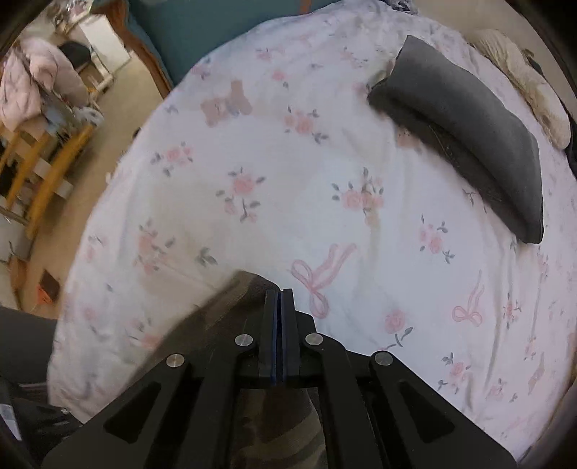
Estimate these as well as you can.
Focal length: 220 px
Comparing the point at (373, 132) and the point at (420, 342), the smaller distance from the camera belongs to the point at (420, 342).
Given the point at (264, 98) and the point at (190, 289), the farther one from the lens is the point at (264, 98).
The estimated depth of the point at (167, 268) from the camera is 0.18 metres.
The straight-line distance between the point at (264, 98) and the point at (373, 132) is 0.13 metres.
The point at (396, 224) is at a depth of 0.17 metres.
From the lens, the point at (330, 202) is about 0.18 metres away.
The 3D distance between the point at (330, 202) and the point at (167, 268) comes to 0.15 metres.
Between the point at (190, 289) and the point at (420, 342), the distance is 0.20 metres.
